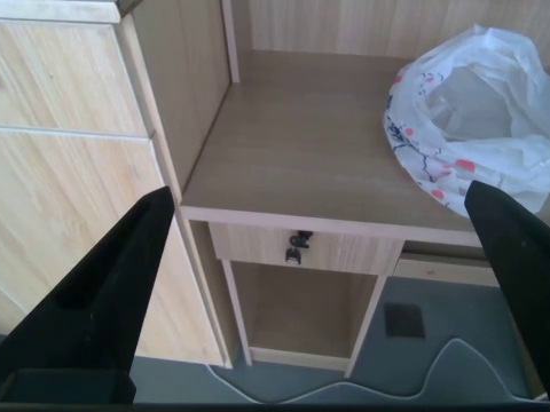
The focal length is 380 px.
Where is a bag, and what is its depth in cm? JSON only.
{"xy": [489, 109], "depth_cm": 61.7}
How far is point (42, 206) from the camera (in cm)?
53.2
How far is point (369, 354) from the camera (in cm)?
103.0
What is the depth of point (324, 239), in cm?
53.0
